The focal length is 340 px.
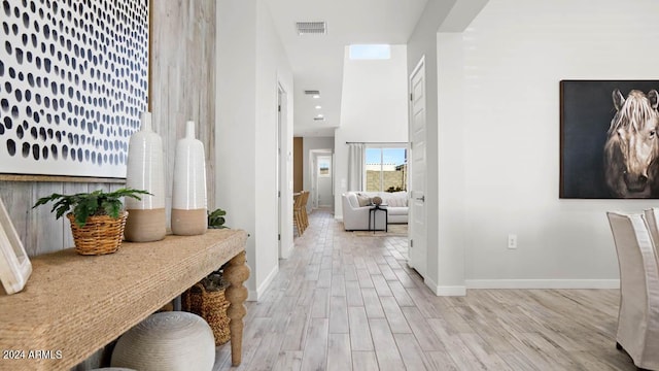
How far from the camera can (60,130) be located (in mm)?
1170

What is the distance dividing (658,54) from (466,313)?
309 centimetres

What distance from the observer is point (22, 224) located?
106 centimetres

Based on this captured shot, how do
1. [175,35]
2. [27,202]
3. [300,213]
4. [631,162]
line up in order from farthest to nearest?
[300,213] → [631,162] → [175,35] → [27,202]

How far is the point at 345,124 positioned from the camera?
10.4 meters

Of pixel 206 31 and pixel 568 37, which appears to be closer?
pixel 206 31

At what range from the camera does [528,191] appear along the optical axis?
3244 millimetres

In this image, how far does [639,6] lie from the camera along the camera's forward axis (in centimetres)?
322

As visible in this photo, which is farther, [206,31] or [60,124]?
[206,31]

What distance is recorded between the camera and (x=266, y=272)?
10.4 feet

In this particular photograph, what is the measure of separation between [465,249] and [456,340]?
130 cm

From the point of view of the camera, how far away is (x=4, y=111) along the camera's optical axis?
3.20 feet

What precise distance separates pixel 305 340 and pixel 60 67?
70.9 inches

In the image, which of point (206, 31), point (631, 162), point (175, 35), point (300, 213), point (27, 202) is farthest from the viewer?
point (300, 213)

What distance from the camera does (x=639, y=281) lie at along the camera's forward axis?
1.82 metres

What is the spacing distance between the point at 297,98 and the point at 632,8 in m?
5.12

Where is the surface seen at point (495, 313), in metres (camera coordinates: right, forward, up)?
(1.24, 2.56, -0.95)

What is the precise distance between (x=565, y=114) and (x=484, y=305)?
1.93m

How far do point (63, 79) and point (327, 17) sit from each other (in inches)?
114

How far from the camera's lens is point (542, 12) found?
127 inches

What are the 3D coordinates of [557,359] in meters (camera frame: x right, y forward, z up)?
(1.24, 1.87, -0.95)

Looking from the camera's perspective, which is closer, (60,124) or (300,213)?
(60,124)

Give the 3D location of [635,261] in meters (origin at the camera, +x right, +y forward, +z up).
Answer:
(1.63, 1.83, -0.40)
